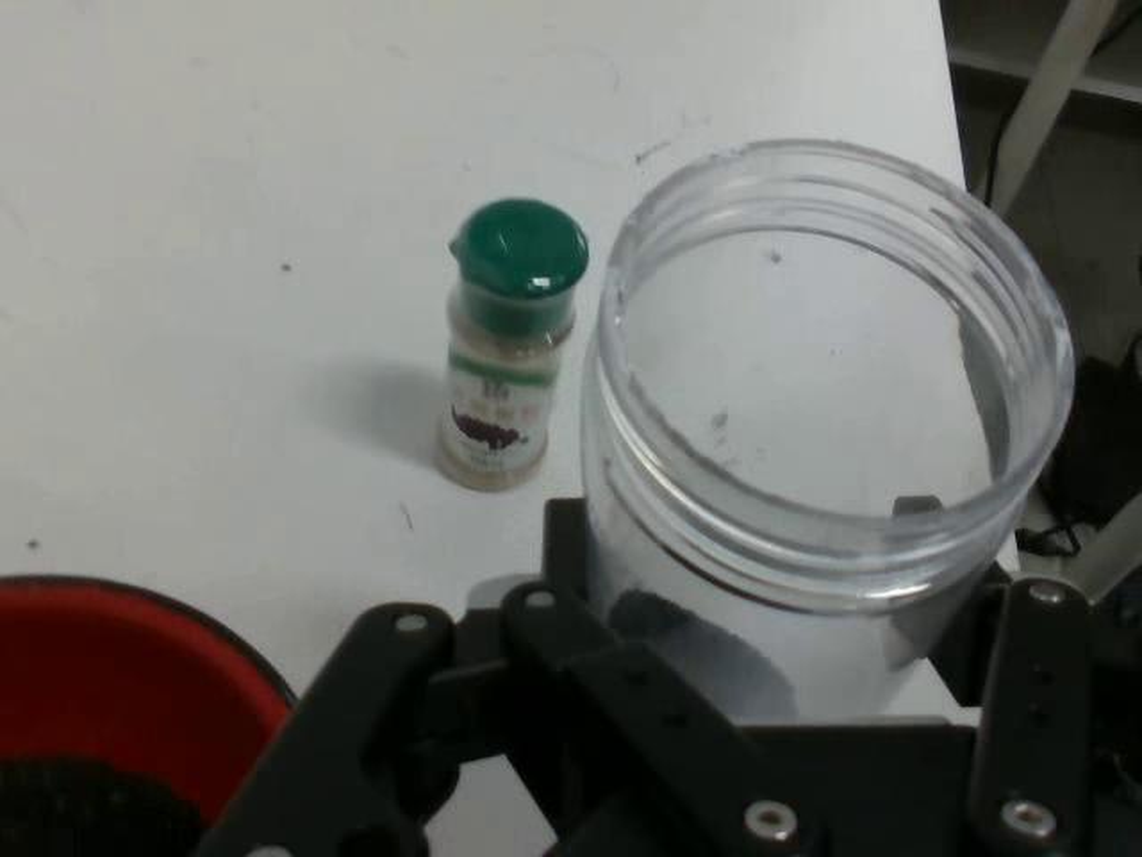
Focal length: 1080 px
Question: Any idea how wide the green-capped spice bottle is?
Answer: About 32 millimeters.

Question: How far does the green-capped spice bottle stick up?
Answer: It stands 102 millimeters high.

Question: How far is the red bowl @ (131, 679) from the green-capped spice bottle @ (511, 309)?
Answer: roughly 136 millimeters

